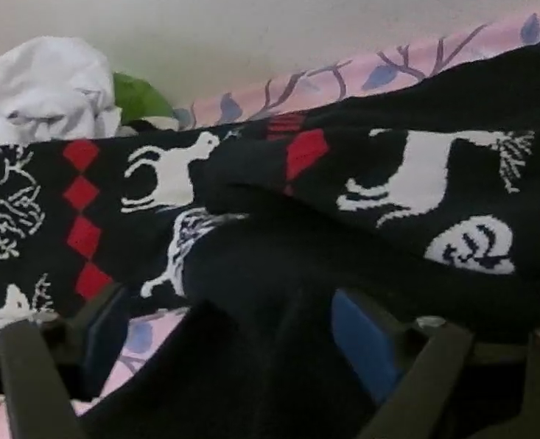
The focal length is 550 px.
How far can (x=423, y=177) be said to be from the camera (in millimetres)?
209

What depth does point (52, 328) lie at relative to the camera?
0.097 metres

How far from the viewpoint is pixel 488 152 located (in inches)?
7.98

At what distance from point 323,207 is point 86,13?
33.2 centimetres

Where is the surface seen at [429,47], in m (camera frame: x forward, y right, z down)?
(0.340, 0.106, -0.110)

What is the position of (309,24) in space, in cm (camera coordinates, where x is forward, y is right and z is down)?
(37.4, 2.9, -13.7)

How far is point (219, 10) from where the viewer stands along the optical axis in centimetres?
39.1

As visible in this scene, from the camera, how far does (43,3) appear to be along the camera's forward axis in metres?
0.443

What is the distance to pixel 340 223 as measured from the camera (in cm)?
21.1

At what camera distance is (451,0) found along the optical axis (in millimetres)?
318

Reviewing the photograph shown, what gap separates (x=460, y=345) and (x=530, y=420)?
0.027 meters

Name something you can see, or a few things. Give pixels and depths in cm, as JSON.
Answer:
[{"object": "pink floral bedsheet", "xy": [426, 53], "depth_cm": 33.9}, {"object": "black patterned sweater", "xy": [353, 189], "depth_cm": 21.7}]

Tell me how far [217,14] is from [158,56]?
0.245 ft

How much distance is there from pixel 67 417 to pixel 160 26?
403 mm

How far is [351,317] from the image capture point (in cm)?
12.1
